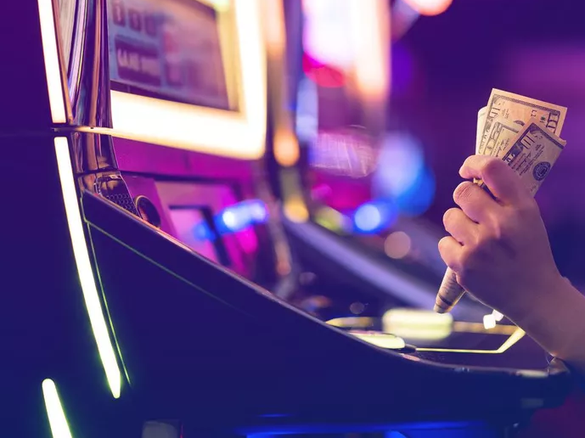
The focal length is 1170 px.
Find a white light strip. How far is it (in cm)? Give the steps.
Position in the image: (85, 265)
Endpoints: (57, 137), (115, 397)
Apparent size = √((115 - 57)² + (397 - 137)²) = 266 px
Physical size ≈ 22.0 cm
Distance = focal length × physical size / apparent size = 1170 × 22.0 / 266 = 96.8 cm
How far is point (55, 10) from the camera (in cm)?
97.2
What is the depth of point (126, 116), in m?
1.200
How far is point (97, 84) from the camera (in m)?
1.011
